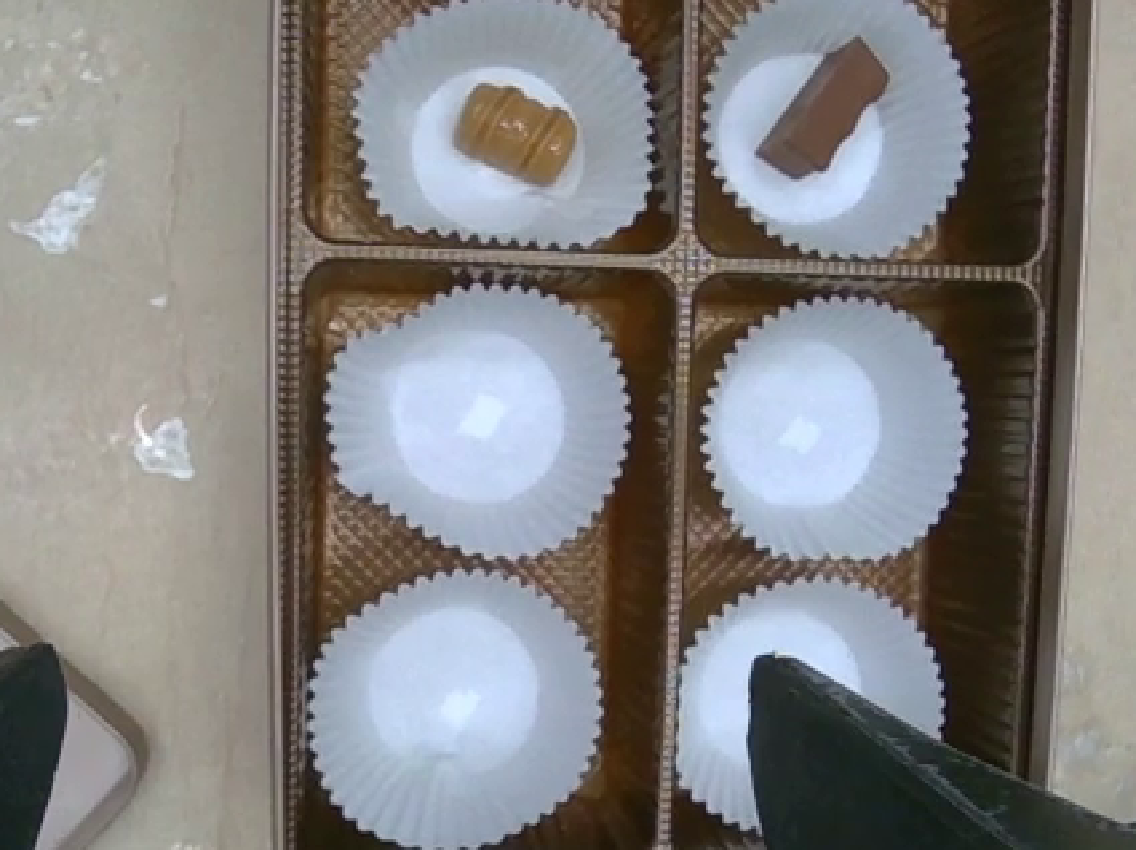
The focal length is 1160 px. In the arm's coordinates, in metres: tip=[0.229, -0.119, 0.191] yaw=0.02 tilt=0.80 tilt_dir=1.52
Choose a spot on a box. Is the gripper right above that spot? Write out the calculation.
Box: at (287, 509)
Going straight down, the gripper lands at: (381, 551)
Gap right in the image: about -0.024 m
Gap up in the image: about 0.013 m
Image right, in the arm's axes = (cos(yaw), sin(yaw)) = (cos(0.02), sin(0.02)) = (1.000, 0.020)
Image up, in the arm's axes = (-sin(yaw), cos(yaw)) = (-0.020, 1.000)
Move = gap right * image right + gap up * image up = -0.024 * (1.000, 0.020) + 0.013 * (-0.020, 1.000) = (-0.024, 0.013) m
New position = tip + move = (0.229, -0.119) + (-0.024, 0.013) = (0.205, -0.106) m
Length of the move = sqrt((-0.024)^2 + 0.013^2) = 0.027 m
Lined up (within 0.02 m)? 0.027 >= 0.02, so no
